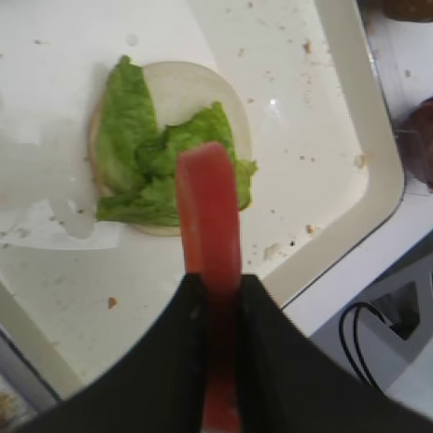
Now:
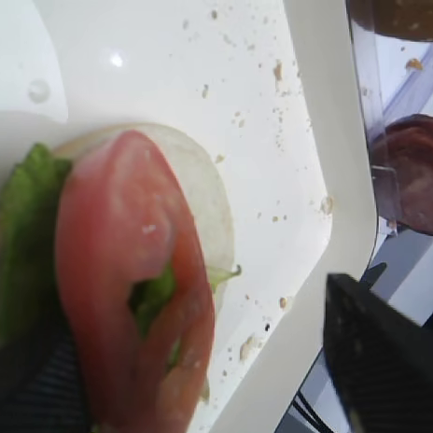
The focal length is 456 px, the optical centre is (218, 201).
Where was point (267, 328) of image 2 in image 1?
[292, 244]
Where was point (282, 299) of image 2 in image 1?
[309, 226]
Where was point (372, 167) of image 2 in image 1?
[399, 130]
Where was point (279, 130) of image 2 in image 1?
[308, 90]
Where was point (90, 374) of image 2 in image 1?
on the gripper
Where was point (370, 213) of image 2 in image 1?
[396, 168]
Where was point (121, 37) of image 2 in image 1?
[182, 15]
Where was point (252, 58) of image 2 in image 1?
[282, 35]
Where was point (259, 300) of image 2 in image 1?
[285, 219]
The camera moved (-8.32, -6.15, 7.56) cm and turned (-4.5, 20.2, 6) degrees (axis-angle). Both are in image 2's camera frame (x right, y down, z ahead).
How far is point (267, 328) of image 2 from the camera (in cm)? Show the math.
Match in image 1: (292, 244)
Lens distortion: small
With the camera's turn undone = (292, 244) rotated by (4.5, -20.2, -6) degrees = (132, 208)
Disparity in x = 132 - 267 = -135 px
Pixels from centre = 132 - 218 = -86 px
Depth = (focal length * move right - pixels from centre * move ahead) / disparity = (456 * (-8.32) - (-86) * 7.56) / (-135) = (-3793.92 - (-650.16)) / (-135) = -3143.76 / (-135) = 23.3 cm
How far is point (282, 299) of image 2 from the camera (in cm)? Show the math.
Match in image 1: (309, 226)
Lens distortion: small
With the camera's turn undone = (309, 226) rotated by (4.5, -20.2, -6) degrees = (147, 189)
Disparity in x = 147 - 282 = -135 px
Pixels from centre = 147 - 218 = -71 px
Depth = (focal length * move right - pixels from centre * move ahead) / disparity = (456 * (-8.32) - (-71) * 7.56) / (-135) = (-3793.92 - (-536.76)) / (-135) = -3257.16 / (-135) = 24.1 cm
